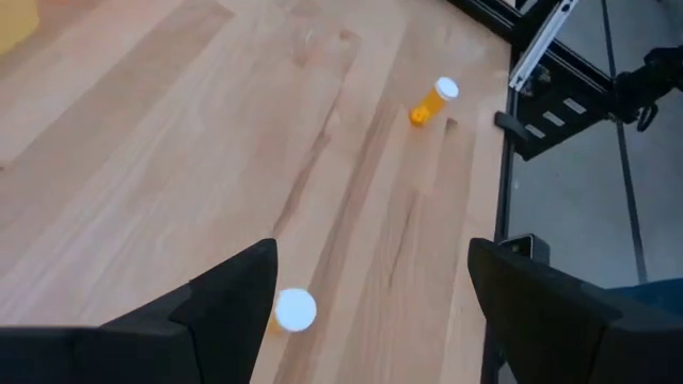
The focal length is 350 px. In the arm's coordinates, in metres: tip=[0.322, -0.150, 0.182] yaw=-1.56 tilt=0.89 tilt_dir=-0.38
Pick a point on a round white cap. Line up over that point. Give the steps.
Round white cap: pixel (295, 307)
Spot straight below the gripper: (253, 319)
Offset right in the picture ~ 0.014 m
Offset up in the picture ~ 0.001 m
Picture right, in the arm's axes = (cos(yaw), sin(yaw)) = (cos(-1.56), sin(-1.56)) = (0.011, -1.000)
Picture up, in the arm's axes = (-sin(yaw), cos(yaw)) = (1.000, 0.011)
Move = offset right * picture right + offset up * picture up = 0.014 * (0.011, -1.000) + 0.001 * (1.000, 0.011) = (0.001, -0.014) m
New position = tip + move = (0.322, -0.150) + (0.001, -0.014) = (0.323, -0.164) m
Distance to move = sqrt(0.001**2 + (-0.014)**2) = 0.014 m
Already lined up (within 0.02 m)? 0.014 < 0.02, so yes
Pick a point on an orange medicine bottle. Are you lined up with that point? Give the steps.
Orange medicine bottle: pixel (444, 91)
Spot straight below the gripper: (253, 319)
Offset right in the picture ~ 0.164 m
Offset up in the picture ~ 0.231 m
Picture right, in the arm's axes = (cos(yaw), sin(yaw)) = (cos(-1.56), sin(-1.56)) = (0.011, -1.000)
Picture up, in the arm's axes = (-sin(yaw), cos(yaw)) = (1.000, 0.011)
Move = offset right * picture right + offset up * picture up = 0.164 * (0.011, -1.000) + 0.231 * (1.000, 0.011) = (0.233, -0.161) m
New position = tip + move = (0.322, -0.150) + (0.233, -0.161) = (0.555, -0.311) m
Distance to move = sqrt(0.233**2 + (-0.161)**2) = 0.283 m
Lined up (within 0.02 m)? 0.283 >= 0.02, so no
